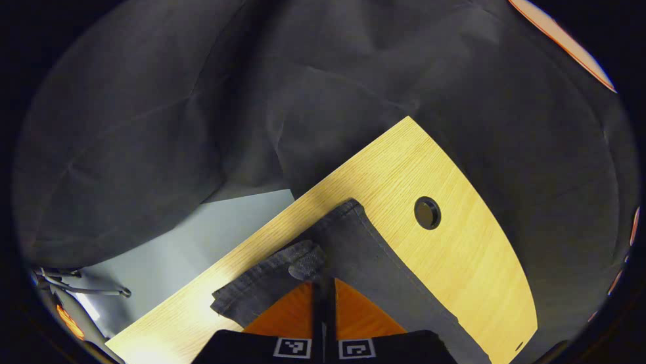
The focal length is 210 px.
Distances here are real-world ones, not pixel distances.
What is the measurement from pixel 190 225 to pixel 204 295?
0.906 meters

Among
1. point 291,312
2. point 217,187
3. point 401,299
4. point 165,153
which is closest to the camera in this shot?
point 291,312

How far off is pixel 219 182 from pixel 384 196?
0.692 metres

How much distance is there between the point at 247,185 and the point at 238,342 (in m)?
0.912

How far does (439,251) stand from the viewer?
0.953 feet

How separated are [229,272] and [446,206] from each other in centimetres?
35.1

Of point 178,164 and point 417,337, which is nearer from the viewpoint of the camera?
point 417,337

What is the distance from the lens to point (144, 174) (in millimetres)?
426

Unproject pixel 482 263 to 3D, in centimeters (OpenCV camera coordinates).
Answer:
(31.9, 17.8, 30.0)

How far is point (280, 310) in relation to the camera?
0.096 metres

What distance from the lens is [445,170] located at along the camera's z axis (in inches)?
13.12

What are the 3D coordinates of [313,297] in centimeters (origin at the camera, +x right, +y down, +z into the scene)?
(-0.6, 8.2, 11.4)

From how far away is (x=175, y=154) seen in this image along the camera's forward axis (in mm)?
460

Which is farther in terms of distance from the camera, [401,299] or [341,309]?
[401,299]

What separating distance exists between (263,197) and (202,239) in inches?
16.42

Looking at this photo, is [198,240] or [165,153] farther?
[198,240]

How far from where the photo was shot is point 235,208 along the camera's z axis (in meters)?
1.018

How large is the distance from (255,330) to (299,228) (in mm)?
180

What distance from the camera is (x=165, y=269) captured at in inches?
30.90

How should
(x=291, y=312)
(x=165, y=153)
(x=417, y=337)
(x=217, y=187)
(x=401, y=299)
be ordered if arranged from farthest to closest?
(x=217, y=187) → (x=165, y=153) → (x=401, y=299) → (x=291, y=312) → (x=417, y=337)

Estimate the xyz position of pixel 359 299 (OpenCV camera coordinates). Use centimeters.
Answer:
(2.2, 8.0, 10.6)

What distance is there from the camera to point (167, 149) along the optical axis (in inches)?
16.72

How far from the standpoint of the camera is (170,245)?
0.842 meters
